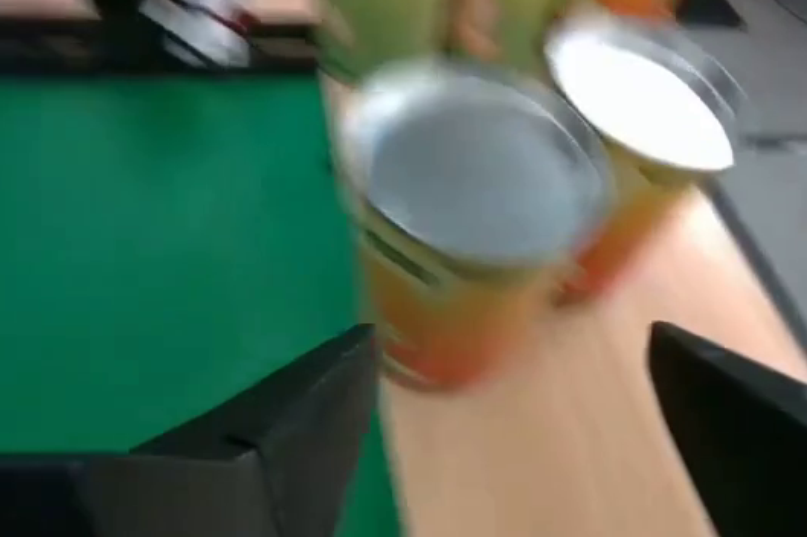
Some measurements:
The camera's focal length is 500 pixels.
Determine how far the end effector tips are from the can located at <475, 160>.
Around 54 millimetres, I'd say.

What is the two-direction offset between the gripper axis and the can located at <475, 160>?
You'd move 11 millimetres to the left and 34 millimetres up.

